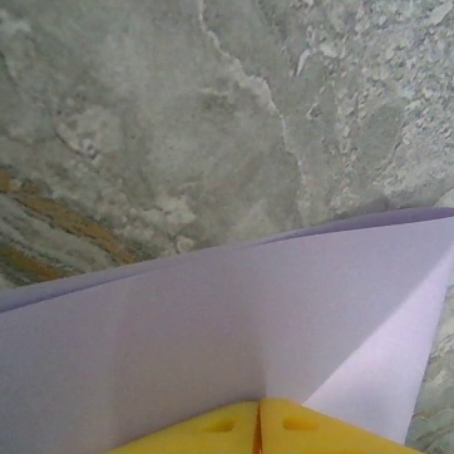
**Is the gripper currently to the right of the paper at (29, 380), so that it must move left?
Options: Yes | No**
Yes

